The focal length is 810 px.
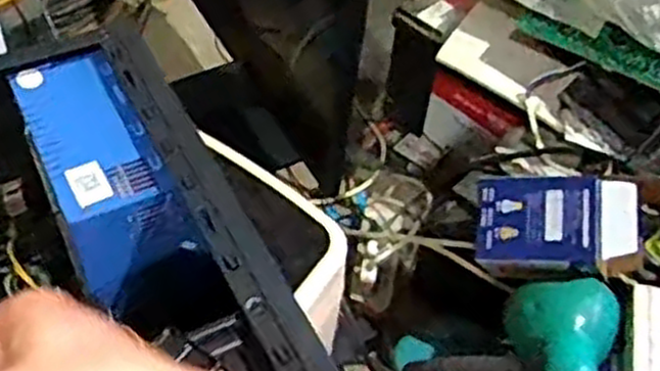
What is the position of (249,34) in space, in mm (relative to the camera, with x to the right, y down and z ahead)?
(-131, -248, 1321)

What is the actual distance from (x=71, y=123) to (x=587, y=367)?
477mm

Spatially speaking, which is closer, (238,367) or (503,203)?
(238,367)

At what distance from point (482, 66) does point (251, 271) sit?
0.560 metres

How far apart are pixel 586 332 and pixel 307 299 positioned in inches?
10.28

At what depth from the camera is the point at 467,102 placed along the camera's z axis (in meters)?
1.072

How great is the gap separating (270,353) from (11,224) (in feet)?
1.057

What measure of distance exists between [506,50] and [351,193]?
1.008ft

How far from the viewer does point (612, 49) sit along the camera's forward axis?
0.852m

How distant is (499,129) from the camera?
1.058 m

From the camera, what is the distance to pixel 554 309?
0.771 metres

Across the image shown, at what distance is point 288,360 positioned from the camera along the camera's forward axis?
0.420 metres

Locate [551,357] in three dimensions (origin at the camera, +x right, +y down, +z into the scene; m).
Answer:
(0.199, 0.154, 0.729)

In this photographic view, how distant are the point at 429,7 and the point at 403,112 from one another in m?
0.167

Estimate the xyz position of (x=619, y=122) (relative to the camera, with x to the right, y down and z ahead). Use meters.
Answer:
(0.319, -0.070, 0.889)

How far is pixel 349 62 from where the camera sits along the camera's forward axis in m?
1.230

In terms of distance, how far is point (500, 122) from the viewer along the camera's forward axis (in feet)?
3.434

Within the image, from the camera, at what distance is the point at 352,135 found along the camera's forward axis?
1.204 meters

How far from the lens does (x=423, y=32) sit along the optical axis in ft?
3.433
